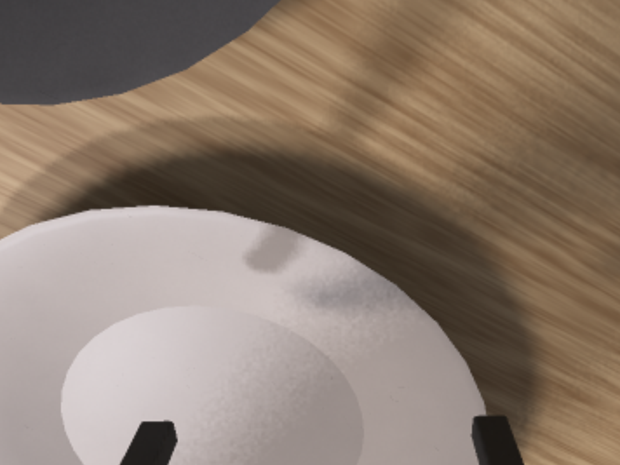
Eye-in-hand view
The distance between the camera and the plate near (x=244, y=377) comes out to 0.181 metres.
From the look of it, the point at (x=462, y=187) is 0.150 metres from the camera.
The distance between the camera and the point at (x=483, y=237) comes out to 0.156 metres.
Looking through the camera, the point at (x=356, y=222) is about 0.158 metres away.
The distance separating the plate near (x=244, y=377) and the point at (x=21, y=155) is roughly 0.097 metres.
